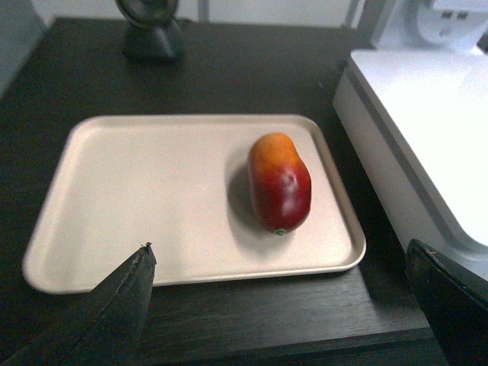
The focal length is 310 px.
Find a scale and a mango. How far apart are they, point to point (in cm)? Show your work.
Scale: at (409, 164), depth ≈ 26.6 cm
Mango: at (280, 182), depth ≈ 27.1 cm
Difference across the image ≈ 11.3 cm
Depth difference = 27.1 - 26.6 = 0.5 cm
Distance = √(difference across the image² + depth difference²) = √(11.3² + 0.5²) = 11.3 cm
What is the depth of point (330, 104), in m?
0.455
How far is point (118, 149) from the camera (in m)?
0.357
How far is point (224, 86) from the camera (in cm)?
46.1
